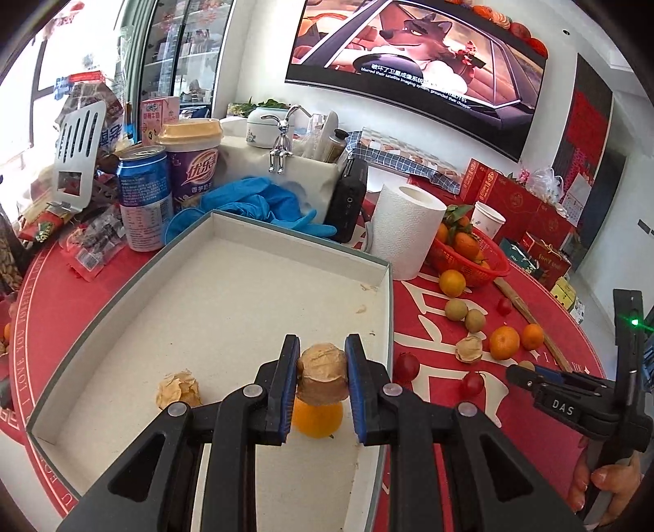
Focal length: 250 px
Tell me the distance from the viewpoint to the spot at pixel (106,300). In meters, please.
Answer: 0.176 m
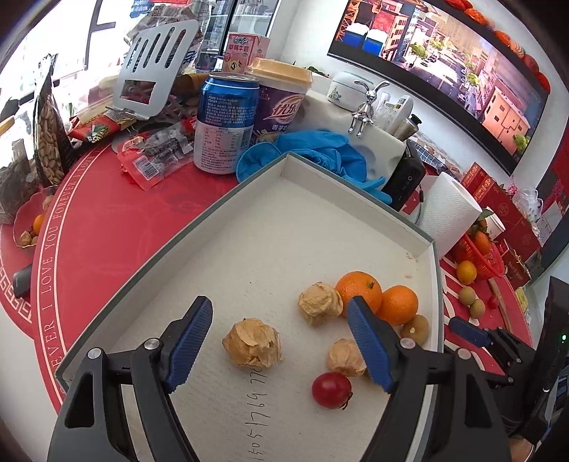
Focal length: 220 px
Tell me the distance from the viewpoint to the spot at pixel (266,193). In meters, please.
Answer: 0.225 m
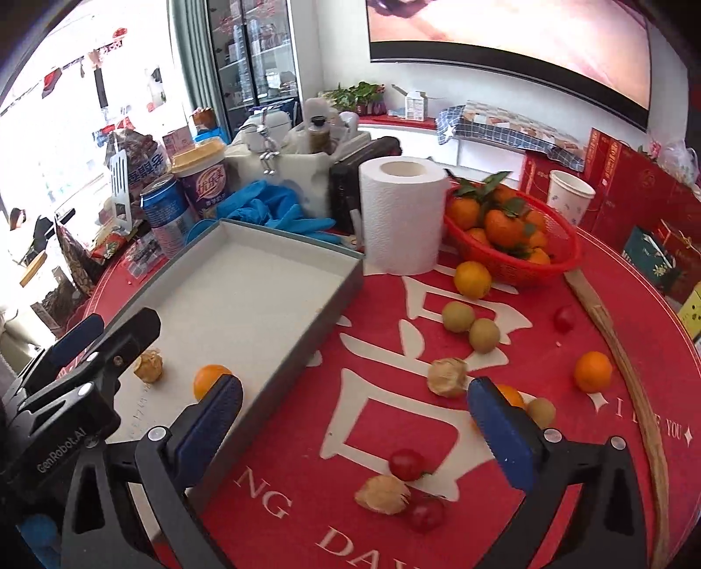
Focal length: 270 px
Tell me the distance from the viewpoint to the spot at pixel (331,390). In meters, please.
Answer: 0.190 m
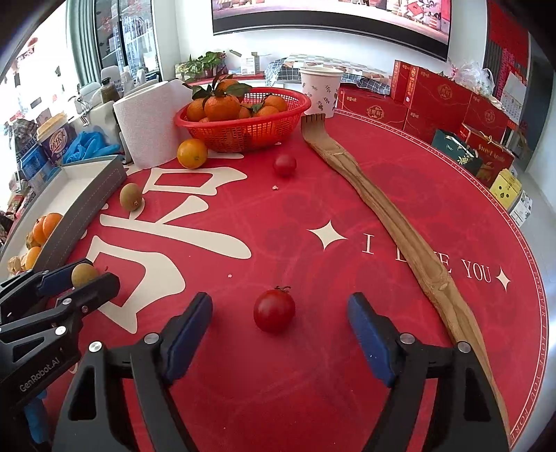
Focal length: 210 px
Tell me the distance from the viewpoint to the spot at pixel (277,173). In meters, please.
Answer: 0.199 m
